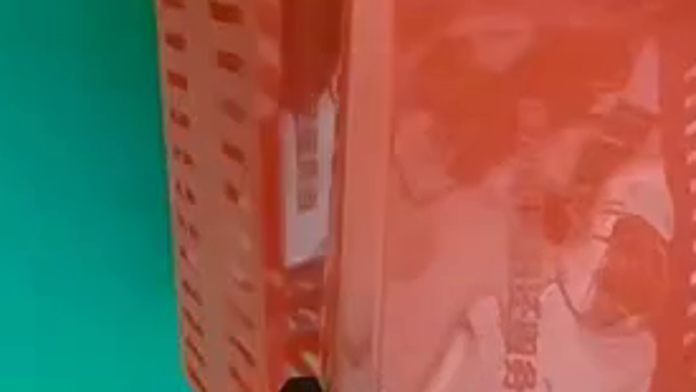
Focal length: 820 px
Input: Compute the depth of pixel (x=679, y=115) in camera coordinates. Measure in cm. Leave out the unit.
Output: 20.7
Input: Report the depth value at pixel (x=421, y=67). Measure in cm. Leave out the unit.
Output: 18.7
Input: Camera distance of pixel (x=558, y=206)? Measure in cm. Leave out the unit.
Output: 19.7
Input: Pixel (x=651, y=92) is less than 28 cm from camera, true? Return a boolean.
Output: true
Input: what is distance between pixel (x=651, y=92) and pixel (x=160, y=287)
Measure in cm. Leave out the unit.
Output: 12.6
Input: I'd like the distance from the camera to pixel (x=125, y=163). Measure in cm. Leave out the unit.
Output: 18.9
